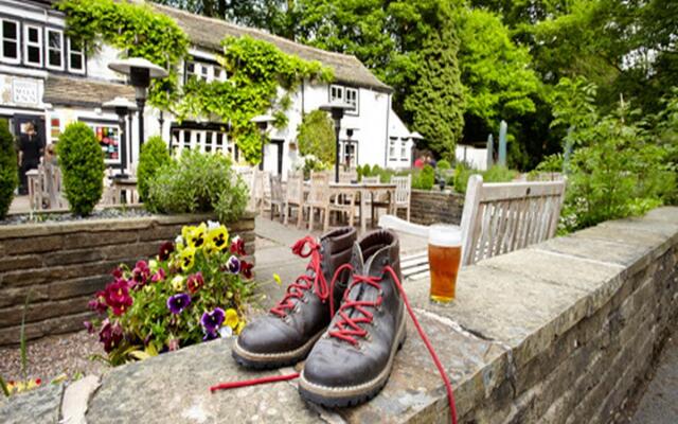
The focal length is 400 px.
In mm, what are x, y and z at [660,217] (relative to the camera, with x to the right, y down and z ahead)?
(2881, 52, 3615)

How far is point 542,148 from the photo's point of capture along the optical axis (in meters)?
27.5

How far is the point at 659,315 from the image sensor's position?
2.82 m

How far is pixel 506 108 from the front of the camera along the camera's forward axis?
995 inches

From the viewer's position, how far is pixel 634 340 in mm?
2273

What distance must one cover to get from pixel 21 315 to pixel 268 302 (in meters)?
1.66

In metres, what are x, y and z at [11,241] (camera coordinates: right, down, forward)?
(-2.11, 0.19, 2.59)

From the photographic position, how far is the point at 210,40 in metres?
14.0

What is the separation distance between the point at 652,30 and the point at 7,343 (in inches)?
496

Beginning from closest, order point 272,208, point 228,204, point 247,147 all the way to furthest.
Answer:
point 228,204 → point 272,208 → point 247,147

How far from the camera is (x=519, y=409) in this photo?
1194 millimetres

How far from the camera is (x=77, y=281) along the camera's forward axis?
2842 millimetres

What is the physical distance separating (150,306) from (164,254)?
0.32 m

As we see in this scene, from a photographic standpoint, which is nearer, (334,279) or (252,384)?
(252,384)

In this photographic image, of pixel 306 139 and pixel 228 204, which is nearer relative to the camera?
pixel 228 204

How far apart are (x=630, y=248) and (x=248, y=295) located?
2381 mm

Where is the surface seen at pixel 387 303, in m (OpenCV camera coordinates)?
(0.11, 0.22, 0.96)

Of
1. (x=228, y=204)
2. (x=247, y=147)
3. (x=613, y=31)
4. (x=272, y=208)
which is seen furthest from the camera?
(x=247, y=147)

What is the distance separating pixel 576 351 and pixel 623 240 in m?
1.39

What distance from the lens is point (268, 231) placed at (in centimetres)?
675

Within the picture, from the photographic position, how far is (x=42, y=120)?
36.3 ft

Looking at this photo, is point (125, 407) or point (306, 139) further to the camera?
point (306, 139)

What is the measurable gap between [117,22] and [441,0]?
17.2 metres
